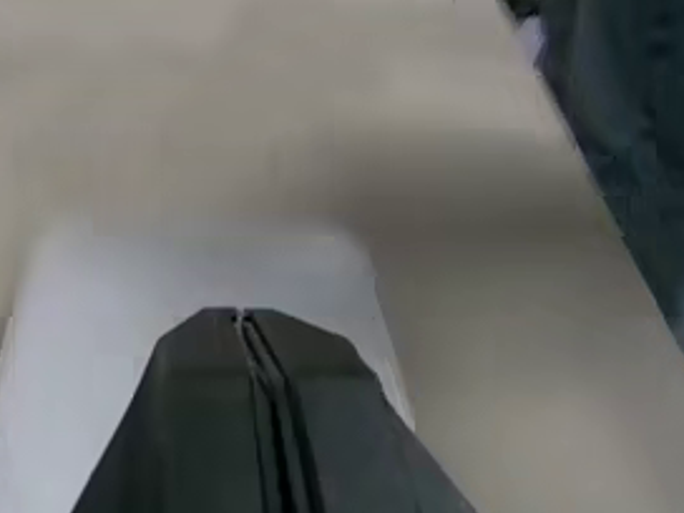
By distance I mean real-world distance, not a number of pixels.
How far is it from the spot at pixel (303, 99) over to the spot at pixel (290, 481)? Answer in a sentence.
From the spot at pixel (303, 99) to the spot at pixel (290, 481) it is 337 millimeters.

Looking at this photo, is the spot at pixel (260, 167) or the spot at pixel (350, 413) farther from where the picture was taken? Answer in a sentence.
Between the spot at pixel (260, 167) and the spot at pixel (350, 413), the more distant from the lens is the spot at pixel (260, 167).

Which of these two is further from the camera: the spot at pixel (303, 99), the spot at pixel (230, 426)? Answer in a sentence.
When the spot at pixel (303, 99) and the spot at pixel (230, 426) are compared by camera distance, the farther is the spot at pixel (303, 99).

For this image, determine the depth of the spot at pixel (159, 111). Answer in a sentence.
The spot at pixel (159, 111) appears at a camera distance of 371 millimeters.

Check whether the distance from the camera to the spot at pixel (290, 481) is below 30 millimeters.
No.

